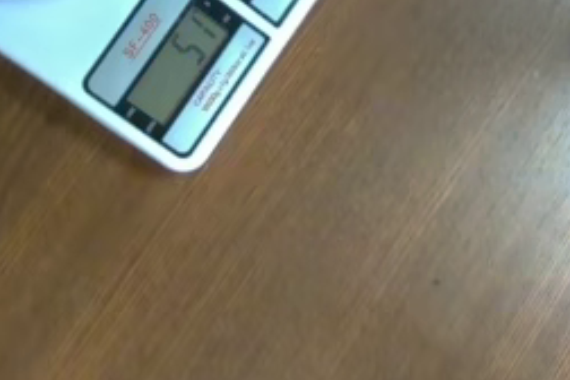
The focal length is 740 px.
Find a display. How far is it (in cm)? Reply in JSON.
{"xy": [197, 39], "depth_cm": 32.4}
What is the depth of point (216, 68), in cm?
32.6
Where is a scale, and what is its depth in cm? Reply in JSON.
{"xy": [145, 16], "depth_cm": 31.8}
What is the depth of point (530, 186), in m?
0.363
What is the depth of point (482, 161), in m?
0.360
